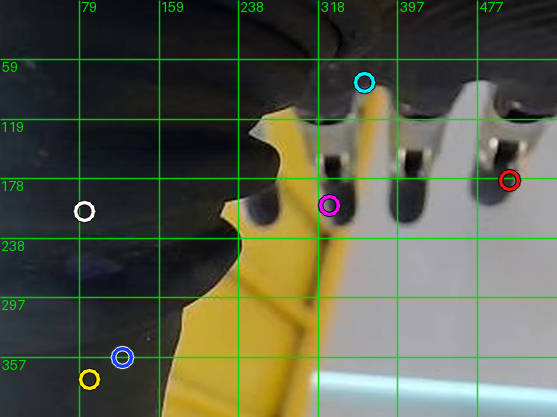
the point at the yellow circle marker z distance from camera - 0.064 m
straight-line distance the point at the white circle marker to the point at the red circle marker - 0.139 m
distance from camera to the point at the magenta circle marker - 0.184 m
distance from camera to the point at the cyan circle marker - 0.102 m
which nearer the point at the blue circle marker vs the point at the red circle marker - The point at the blue circle marker
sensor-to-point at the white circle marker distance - 0.056 m
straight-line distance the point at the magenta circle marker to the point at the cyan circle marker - 0.085 m
